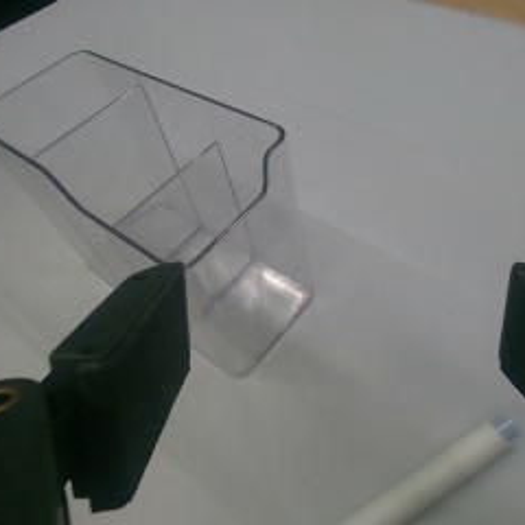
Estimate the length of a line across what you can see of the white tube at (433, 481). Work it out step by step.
Physical size ≈ 1.2 cm
Opposite edges: (423, 467), (443, 495)
Size in pixels = √((443 - 423)² + (495 - 467)²) = 34 px
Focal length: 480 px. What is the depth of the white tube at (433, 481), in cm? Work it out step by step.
Distance = focal length × physical size / size in pixels = 480 × 1.2 / 34 = 16.9 cm
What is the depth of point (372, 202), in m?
0.279
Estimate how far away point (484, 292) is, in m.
0.234
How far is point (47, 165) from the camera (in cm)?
21.1
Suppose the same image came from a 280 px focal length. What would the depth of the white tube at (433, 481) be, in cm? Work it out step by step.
Distance = focal length × physical size / size in pixels = 280 × 1.2 / 34 = 9.9 cm
